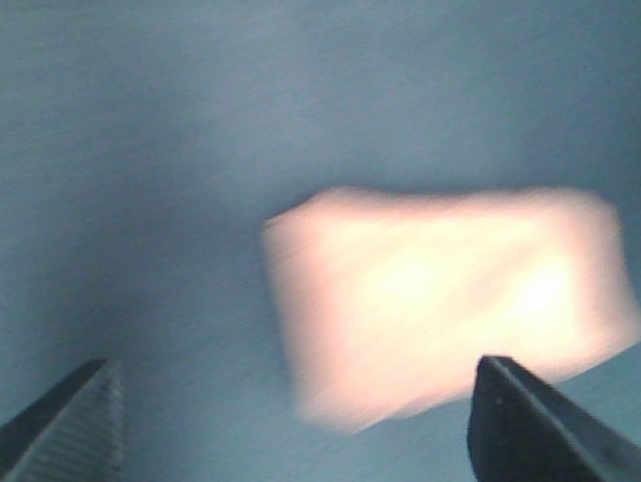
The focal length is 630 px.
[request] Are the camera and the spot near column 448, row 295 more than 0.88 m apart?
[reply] no
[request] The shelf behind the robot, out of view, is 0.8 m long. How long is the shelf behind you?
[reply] 0.8 m
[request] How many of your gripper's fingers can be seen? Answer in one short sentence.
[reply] Two of my gripper's fingers can be seen.
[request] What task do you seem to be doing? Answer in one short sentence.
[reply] I seem to be moving my open gripper near a pale pinkish, roughly rectangular object, perhaps to pick it up.
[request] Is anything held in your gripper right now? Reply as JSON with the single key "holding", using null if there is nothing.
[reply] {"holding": null}
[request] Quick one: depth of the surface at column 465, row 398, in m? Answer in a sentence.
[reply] In camera coordinates, the surface at column 465, row 398 has a depth of 0.362 m.
